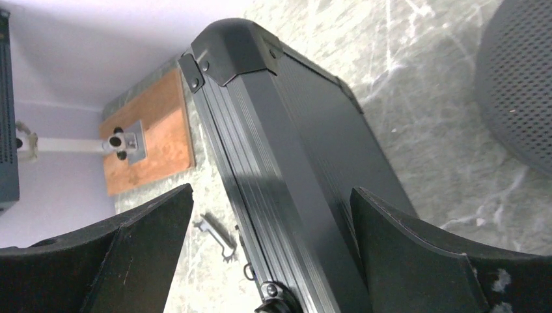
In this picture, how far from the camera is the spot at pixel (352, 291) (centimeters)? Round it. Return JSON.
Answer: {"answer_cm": 11}
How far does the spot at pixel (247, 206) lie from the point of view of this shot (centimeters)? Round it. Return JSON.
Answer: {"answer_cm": 13}
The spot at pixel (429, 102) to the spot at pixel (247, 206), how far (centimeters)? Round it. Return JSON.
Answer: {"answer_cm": 28}
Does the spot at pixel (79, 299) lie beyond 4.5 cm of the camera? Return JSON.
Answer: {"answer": true}
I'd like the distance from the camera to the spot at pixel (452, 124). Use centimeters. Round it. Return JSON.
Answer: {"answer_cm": 31}
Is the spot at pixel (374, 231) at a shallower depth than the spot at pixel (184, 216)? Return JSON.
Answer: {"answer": true}
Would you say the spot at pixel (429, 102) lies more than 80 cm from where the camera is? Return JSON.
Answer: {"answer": false}
